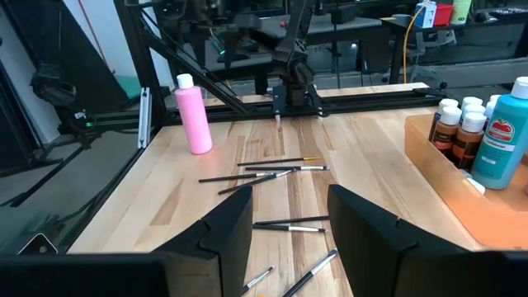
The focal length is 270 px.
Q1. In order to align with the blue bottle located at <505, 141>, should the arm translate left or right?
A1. Right.

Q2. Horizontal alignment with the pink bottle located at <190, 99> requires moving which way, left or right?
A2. Left.

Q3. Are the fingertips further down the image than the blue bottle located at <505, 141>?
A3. Yes.

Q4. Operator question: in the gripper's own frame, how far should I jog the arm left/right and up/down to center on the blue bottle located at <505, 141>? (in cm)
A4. 31.7 centimeters to the right and 6.5 centimeters down.

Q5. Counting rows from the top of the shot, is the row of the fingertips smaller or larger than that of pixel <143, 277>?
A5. Smaller.

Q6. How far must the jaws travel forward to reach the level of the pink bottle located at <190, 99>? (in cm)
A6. 41.0 centimeters.

